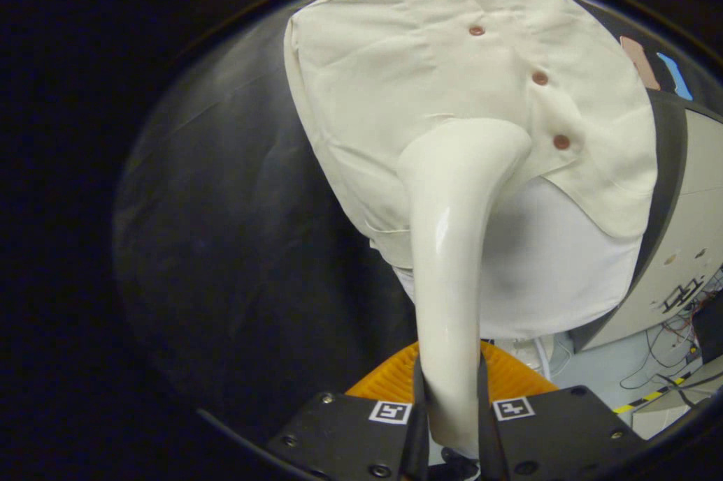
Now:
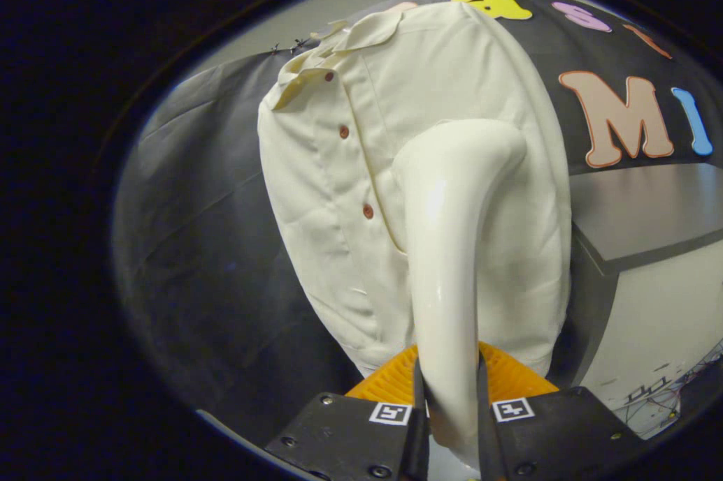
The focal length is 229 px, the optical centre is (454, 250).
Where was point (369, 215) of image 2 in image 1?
[480, 30]
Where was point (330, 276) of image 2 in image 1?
[388, 108]
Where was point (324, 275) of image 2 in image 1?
[377, 110]
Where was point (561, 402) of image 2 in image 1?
on the gripper
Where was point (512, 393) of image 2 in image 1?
on the gripper
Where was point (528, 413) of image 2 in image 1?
on the gripper
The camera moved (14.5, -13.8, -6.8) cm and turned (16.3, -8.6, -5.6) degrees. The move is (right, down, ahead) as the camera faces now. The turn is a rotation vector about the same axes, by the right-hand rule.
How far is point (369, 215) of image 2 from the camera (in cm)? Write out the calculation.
Same point in image 1: (480, 30)
Lens distortion: too large to triangulate
Estimated depth ≈ 21.4 cm
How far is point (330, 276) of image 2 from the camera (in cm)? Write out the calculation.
Same point in image 1: (388, 108)
Lens distortion: too large to triangulate
Estimated depth ≈ 27.1 cm
